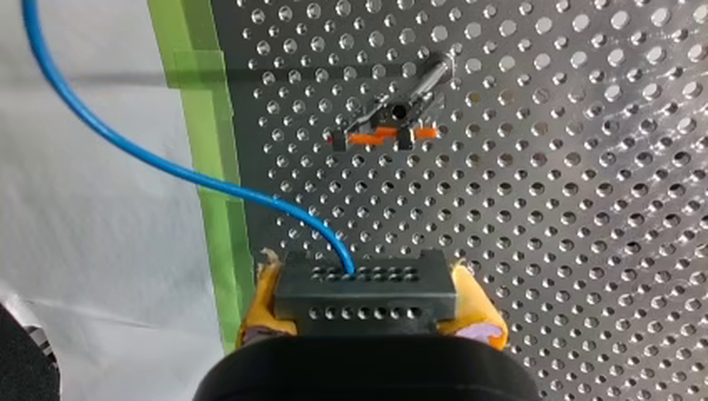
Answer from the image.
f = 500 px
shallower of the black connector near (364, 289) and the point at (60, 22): The black connector near (364, 289).
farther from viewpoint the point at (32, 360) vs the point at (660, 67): The point at (32, 360).
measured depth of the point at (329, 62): 34 centimetres.
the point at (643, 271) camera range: 33 centimetres.
